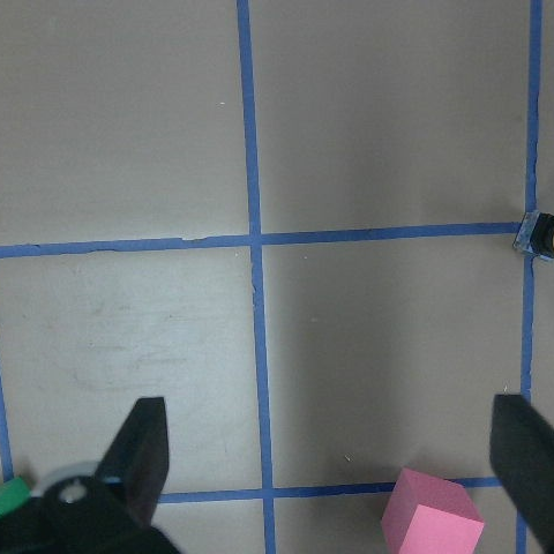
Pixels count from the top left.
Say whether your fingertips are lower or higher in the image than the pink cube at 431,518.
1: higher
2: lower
1: higher
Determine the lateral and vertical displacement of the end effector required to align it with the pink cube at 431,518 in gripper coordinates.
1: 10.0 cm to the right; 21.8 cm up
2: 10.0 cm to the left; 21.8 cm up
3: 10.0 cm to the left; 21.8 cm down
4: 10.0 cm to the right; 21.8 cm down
4: 10.0 cm to the right; 21.8 cm down
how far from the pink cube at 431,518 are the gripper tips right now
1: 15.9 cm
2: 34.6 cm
2: 34.6 cm
